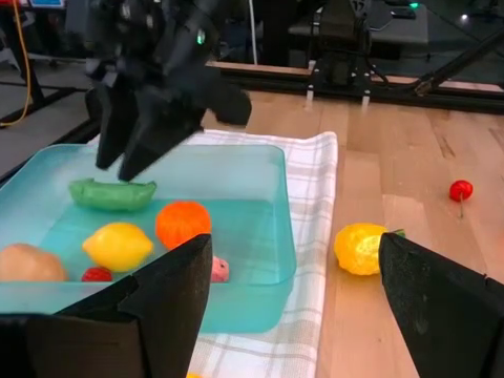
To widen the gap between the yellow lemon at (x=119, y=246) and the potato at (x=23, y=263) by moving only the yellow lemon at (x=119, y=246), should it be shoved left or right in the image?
right

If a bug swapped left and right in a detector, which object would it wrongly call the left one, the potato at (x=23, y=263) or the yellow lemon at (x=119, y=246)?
the yellow lemon

